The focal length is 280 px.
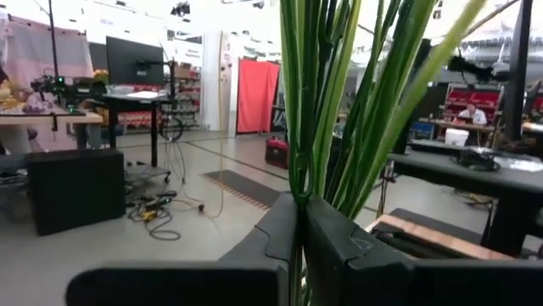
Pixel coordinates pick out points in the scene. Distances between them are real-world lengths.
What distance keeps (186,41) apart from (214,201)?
405.9 centimetres

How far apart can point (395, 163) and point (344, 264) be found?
3.232 feet

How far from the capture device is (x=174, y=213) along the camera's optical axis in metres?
2.583

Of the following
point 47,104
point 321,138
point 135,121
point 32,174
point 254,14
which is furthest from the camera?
point 254,14

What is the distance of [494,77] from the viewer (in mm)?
1038

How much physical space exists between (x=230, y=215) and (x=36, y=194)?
150.3cm

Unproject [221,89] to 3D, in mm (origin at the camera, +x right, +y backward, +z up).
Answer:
(-1118, -5896, 1410)

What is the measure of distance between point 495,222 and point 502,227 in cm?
2.0

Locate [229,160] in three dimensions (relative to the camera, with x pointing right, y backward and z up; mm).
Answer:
(-708, -4387, -75)

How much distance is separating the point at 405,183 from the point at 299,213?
165.22 inches

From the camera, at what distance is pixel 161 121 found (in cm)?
336.5

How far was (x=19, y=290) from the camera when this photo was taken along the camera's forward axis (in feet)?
5.096

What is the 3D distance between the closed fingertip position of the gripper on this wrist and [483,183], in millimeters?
905

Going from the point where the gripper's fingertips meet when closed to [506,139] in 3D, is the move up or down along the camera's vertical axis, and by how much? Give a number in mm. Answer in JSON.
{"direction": "up", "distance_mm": 65}

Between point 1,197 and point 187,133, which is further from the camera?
point 187,133

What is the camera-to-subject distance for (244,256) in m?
0.059

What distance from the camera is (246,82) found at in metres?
5.756

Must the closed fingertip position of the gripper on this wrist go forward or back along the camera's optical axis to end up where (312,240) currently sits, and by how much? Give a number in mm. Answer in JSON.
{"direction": "back", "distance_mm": 26}

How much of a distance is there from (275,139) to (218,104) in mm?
2153

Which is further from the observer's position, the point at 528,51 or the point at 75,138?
the point at 75,138

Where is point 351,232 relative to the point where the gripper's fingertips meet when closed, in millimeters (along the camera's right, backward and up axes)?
(10, 39, -1)

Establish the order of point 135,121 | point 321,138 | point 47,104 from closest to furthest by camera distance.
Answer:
point 321,138
point 47,104
point 135,121

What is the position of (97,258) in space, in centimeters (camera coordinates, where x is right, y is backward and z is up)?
(-120.9, -186.9, -70.9)

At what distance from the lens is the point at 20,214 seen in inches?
90.89

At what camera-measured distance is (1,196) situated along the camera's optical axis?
2.534m

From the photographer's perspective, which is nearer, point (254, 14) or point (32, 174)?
point (32, 174)

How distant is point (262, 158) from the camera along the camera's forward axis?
15.076ft
